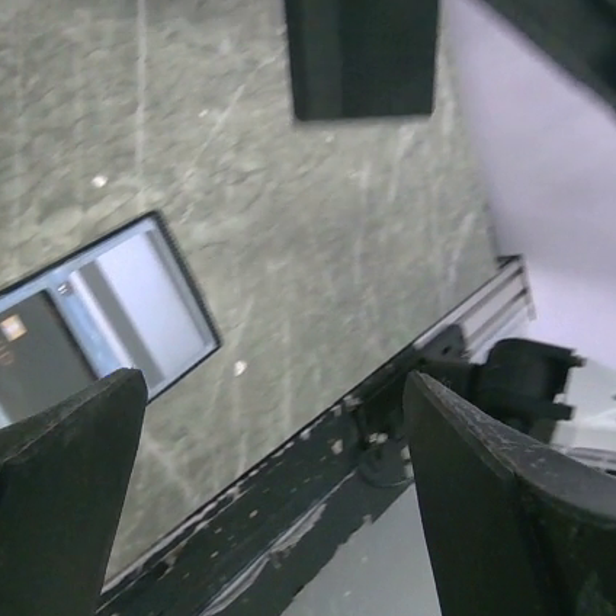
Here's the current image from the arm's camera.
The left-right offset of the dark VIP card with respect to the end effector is 6 inches to the left.
